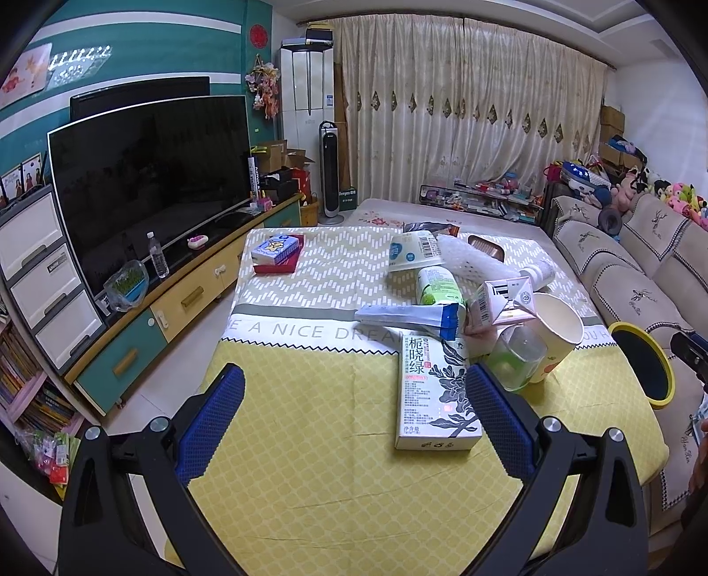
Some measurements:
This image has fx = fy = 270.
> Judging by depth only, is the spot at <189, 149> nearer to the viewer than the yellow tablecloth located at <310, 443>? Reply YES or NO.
NO
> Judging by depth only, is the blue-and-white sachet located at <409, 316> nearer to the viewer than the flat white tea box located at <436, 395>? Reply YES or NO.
NO
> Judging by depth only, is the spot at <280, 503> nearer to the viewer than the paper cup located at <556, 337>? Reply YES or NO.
YES
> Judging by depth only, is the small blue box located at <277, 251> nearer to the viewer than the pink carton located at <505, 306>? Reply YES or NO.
NO
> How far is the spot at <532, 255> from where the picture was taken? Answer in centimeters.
Its depth is about 48.5 cm.
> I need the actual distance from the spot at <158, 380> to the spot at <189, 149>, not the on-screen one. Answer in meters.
Roughly 1.336 m.
